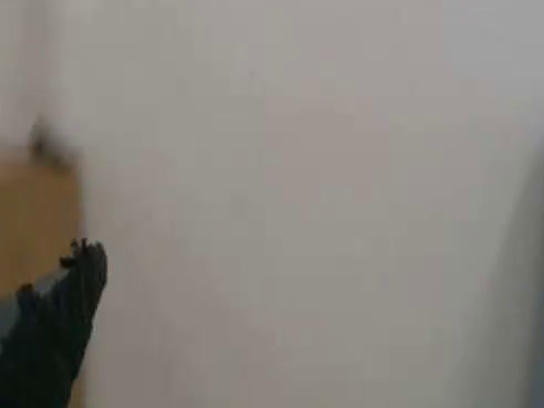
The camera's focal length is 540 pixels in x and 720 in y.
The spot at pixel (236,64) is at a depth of 95 centimeters.
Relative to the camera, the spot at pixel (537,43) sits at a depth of 90 centimeters.
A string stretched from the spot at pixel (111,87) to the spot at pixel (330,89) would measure 39 centimeters.
